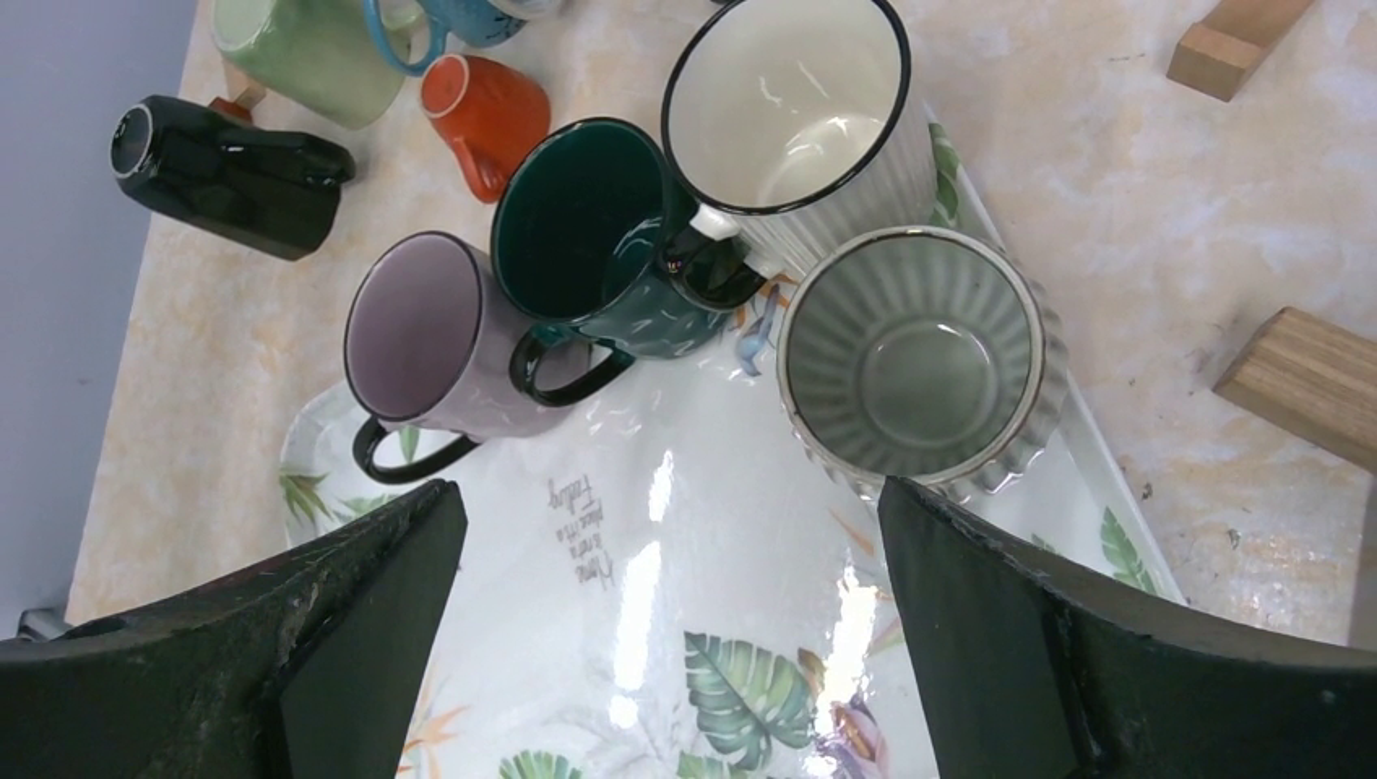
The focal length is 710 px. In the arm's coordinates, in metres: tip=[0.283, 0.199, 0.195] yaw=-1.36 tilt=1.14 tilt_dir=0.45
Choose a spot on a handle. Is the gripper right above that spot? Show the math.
Handle: pixel (447, 461)
Spot straight below the gripper: (862, 517)
Offset right in the picture ≈ -0.208 m
Offset up in the picture ≈ 0.030 m
Picture right, in the arm's axes = (cos(yaw), sin(yaw)) = (cos(-1.36), sin(-1.36)) = (0.209, -0.978)
Picture up, in the arm's axes = (-sin(yaw), cos(yaw)) = (0.978, 0.209)
Move = offset right * picture right + offset up * picture up = -0.208 * (0.209, -0.978) + 0.030 * (0.978, 0.209) = (-0.014, 0.210) m
Goal = tip + move = (0.283, 0.199) + (-0.014, 0.210) = (0.269, 0.409) m
Distance to move = sqrt((-0.014)^2 + 0.210^2) = 0.210 m
Lined up (within 0.02 m)? 0.210 >= 0.02, so no
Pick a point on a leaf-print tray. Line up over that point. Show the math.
Leaf-print tray: pixel (671, 636)
Spot straight below the gripper: (862, 517)
Offset right in the picture ≈ -0.094 m
Offset up in the picture ≈ -0.055 m
Picture right, in the arm's axes = (cos(yaw), sin(yaw)) = (cos(-1.36), sin(-1.36)) = (0.209, -0.978)
Picture up, in the arm's axes = (-sin(yaw), cos(yaw)) = (0.978, 0.209)
Move = offset right * picture right + offset up * picture up = -0.094 * (0.209, -0.978) + (-0.055) * (0.978, 0.209) = (-0.073, 0.080) m
Goal = tip + move = (0.283, 0.199) + (-0.073, 0.080) = (0.210, 0.279) m
Distance to move = sqrt((-0.073)^2 + 0.080^2) = 0.108 m
Lined up to begin with (within 0.02 m)? 0.108 >= 0.02, so no
